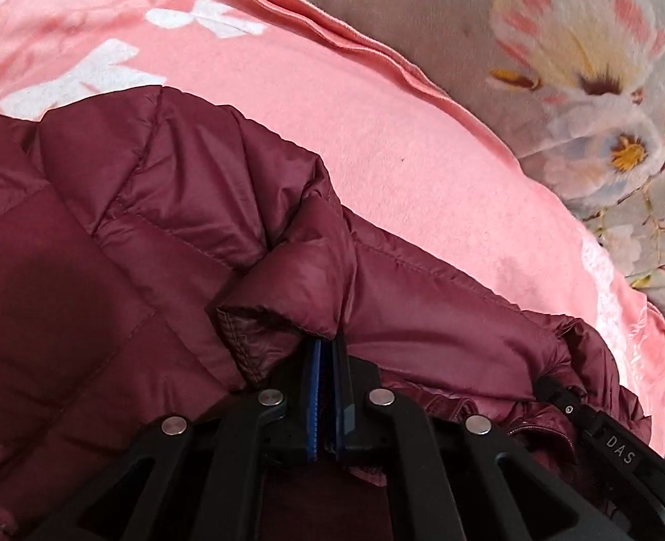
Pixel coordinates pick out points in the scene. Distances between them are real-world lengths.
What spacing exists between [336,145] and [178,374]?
0.510 feet

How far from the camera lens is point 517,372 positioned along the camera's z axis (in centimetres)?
14.5

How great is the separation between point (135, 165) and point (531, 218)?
12.10 inches

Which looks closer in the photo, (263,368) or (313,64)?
(263,368)

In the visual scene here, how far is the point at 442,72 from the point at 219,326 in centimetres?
31.1

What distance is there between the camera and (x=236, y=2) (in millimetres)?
214

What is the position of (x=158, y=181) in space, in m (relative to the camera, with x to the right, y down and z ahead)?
(-0.066, -0.033, 0.101)

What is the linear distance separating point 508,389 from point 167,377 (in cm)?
15.7

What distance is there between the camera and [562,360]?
165 millimetres

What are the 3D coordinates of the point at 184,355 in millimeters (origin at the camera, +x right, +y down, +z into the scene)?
(-47, 28, 89)

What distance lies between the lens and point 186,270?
0.102m

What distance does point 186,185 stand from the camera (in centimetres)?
10.5

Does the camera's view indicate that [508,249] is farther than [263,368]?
Yes

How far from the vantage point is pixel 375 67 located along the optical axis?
0.861 feet

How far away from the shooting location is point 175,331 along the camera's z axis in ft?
0.306

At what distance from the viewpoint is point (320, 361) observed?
0.095 meters

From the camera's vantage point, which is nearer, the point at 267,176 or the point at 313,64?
the point at 267,176

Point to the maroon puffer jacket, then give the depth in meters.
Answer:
(86,292), 0.076 meters

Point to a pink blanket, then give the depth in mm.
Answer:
(375, 139), 201 mm
